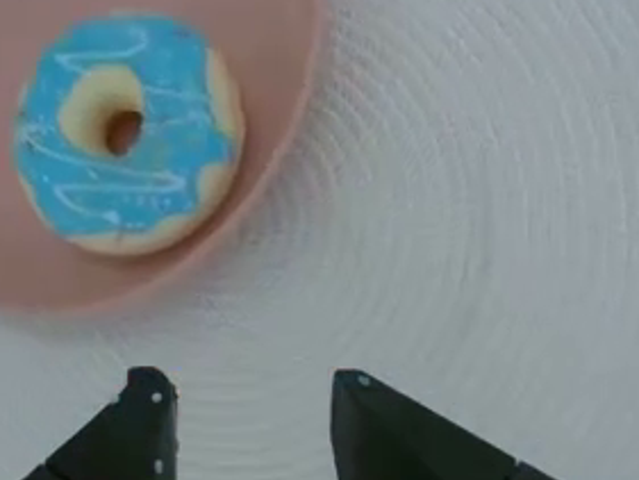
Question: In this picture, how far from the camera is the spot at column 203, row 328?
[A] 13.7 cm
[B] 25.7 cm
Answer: [B] 25.7 cm

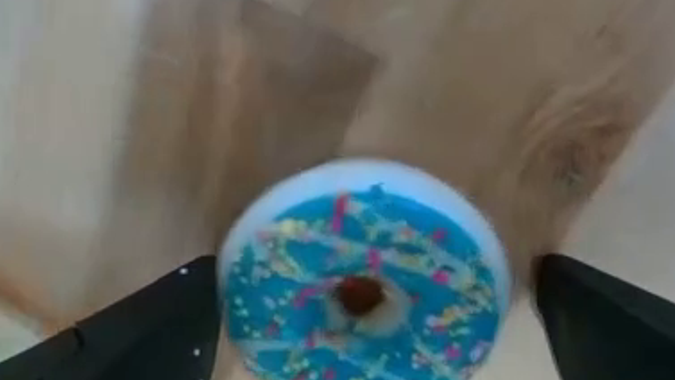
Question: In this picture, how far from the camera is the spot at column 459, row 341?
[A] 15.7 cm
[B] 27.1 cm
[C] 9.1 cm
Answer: [C] 9.1 cm

